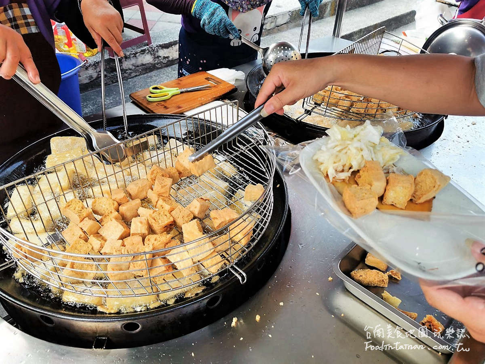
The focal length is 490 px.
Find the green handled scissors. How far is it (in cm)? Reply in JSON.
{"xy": [170, 92], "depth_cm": 144.6}
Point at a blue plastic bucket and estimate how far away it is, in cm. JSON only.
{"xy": [70, 81], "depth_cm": 174.1}
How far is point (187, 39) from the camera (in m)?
1.782
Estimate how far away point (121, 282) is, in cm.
90.8
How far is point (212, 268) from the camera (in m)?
0.921
